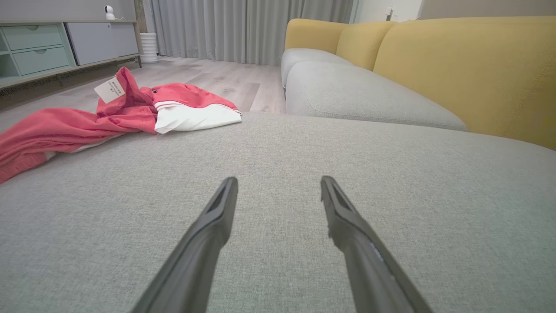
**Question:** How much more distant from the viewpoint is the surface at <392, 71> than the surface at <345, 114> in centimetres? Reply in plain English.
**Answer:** 63 cm.

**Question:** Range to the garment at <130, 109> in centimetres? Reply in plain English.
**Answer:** The camera is 33 cm from the garment at <130, 109>.

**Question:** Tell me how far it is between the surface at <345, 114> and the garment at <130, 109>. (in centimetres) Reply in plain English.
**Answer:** Close to 53 cm.

